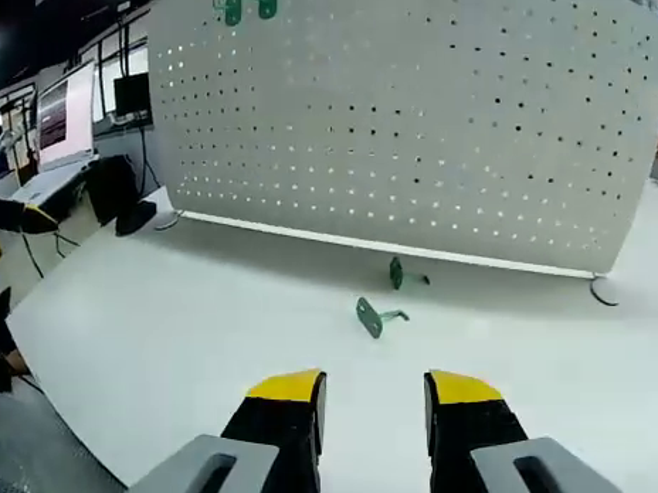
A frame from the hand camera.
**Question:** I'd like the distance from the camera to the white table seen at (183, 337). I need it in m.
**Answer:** 0.274 m

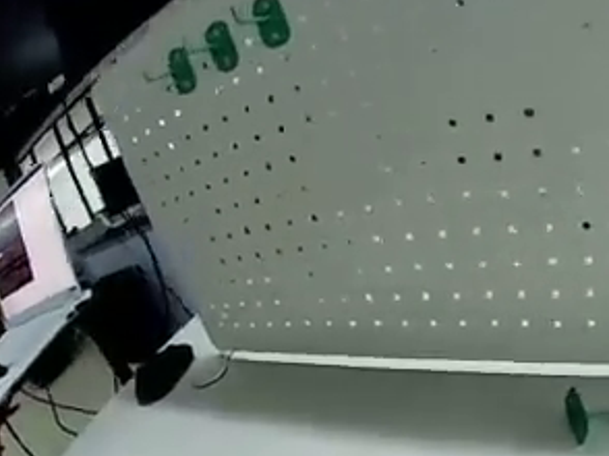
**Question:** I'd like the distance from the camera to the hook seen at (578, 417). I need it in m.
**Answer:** 0.227 m

